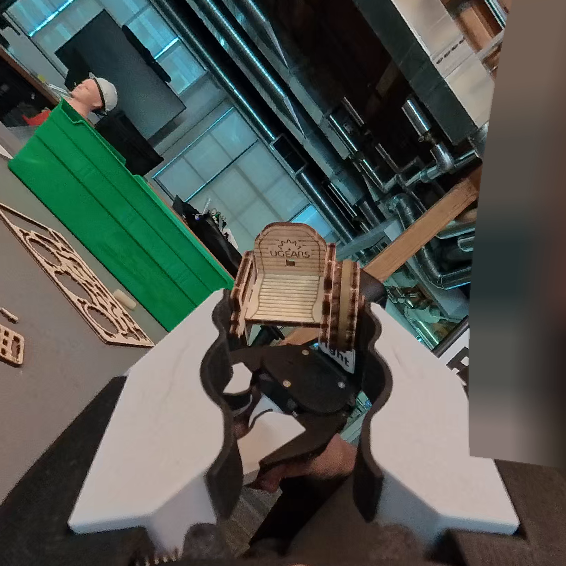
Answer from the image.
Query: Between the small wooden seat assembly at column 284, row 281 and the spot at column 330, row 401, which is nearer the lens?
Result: small wooden seat assembly at column 284, row 281
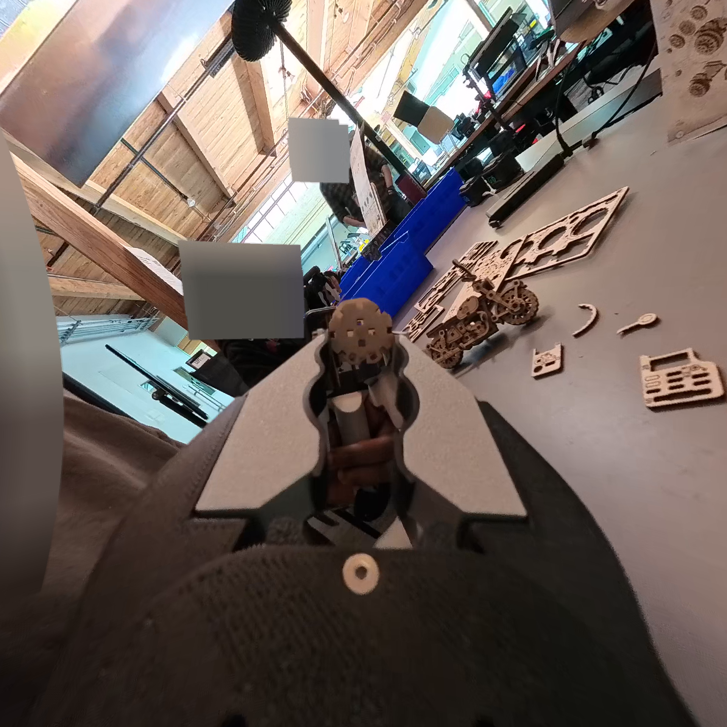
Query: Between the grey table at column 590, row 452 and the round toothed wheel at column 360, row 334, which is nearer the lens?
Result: round toothed wheel
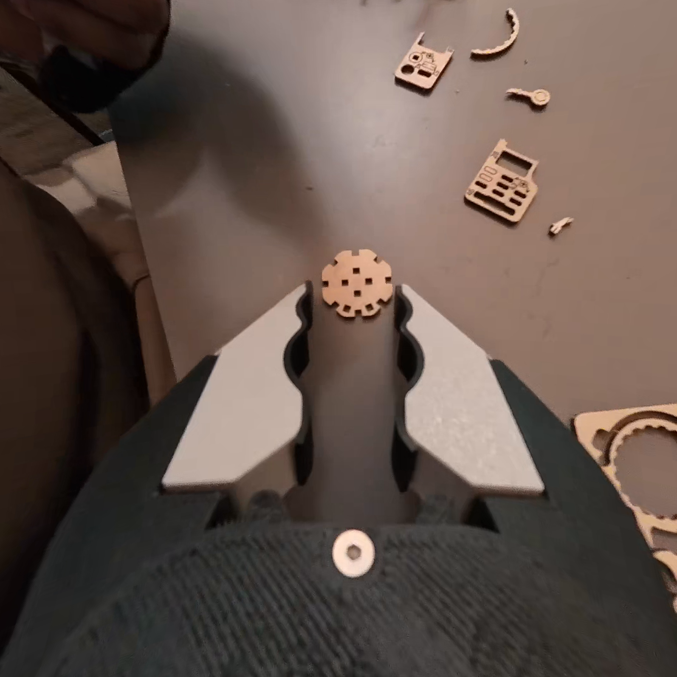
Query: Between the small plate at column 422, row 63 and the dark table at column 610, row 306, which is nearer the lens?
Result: dark table
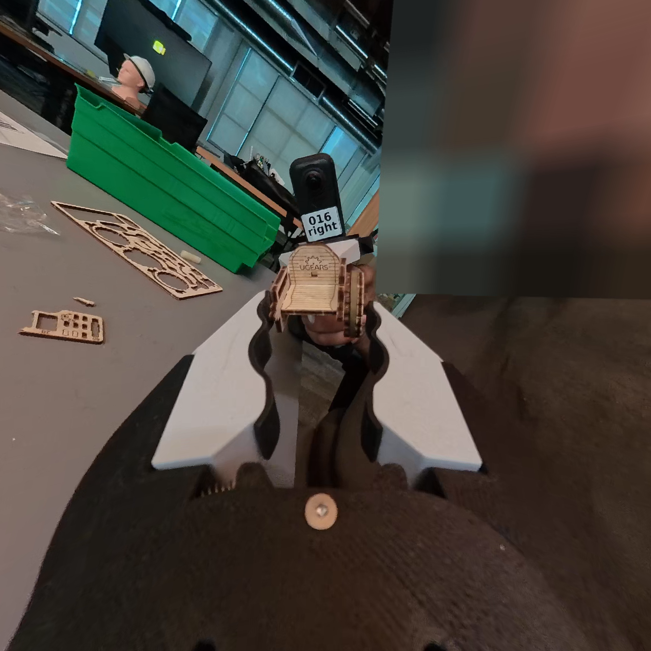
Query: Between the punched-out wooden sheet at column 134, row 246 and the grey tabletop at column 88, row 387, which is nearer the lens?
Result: grey tabletop
